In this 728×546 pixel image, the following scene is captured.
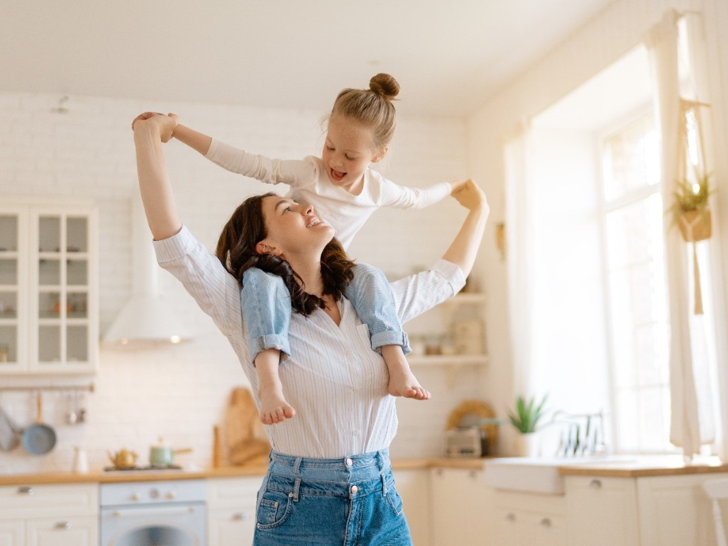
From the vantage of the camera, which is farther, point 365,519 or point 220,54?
point 220,54

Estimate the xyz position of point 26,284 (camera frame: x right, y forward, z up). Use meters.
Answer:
(-2.06, 5.67, -0.07)

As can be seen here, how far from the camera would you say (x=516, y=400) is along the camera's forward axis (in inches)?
231

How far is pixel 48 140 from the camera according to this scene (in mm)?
6166

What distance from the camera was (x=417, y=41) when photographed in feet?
17.8

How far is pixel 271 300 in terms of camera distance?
170 centimetres

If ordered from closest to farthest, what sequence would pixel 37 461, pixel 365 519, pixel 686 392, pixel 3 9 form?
pixel 365 519 < pixel 686 392 < pixel 3 9 < pixel 37 461

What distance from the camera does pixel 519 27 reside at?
17.4 ft

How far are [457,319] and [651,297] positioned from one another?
5.36 feet

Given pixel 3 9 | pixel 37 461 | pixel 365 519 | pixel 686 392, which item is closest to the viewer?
pixel 365 519

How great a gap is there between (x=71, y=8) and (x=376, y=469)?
3973 millimetres

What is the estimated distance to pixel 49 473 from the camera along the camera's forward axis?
18.8 feet

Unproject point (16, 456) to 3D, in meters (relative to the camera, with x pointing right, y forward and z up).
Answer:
(-2.16, 5.78, -1.14)

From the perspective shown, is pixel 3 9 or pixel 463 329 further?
pixel 463 329

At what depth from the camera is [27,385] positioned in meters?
5.86

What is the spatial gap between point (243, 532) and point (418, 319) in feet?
6.56

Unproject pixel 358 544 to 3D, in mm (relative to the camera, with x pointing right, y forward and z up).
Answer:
(-10, 1712, -501)

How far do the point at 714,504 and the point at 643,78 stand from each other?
2.56 metres

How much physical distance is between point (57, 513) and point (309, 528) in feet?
12.9

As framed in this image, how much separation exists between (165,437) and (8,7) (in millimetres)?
2768

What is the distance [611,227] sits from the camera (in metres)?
5.90

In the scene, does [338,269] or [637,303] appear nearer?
[338,269]

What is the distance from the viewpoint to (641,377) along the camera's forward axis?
218 inches
